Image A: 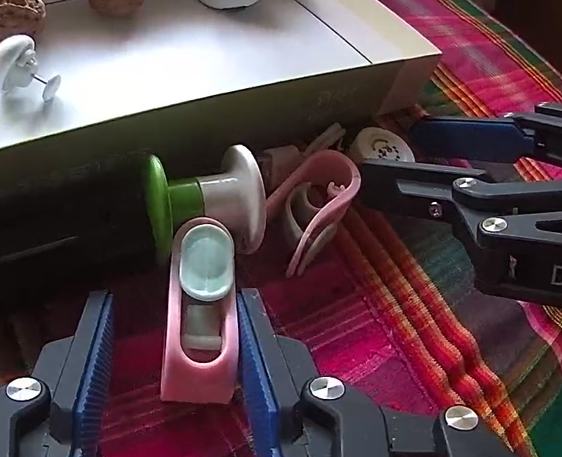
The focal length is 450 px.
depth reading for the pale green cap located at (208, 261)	118 millimetres
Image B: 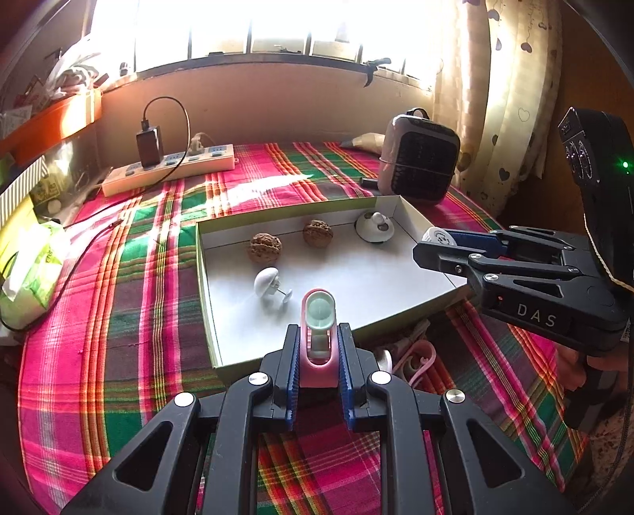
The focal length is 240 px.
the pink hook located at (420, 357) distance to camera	163 millimetres
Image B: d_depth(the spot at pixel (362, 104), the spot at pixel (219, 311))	345 millimetres
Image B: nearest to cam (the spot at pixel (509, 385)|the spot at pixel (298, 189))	the spot at pixel (509, 385)
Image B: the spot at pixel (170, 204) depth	285 millimetres
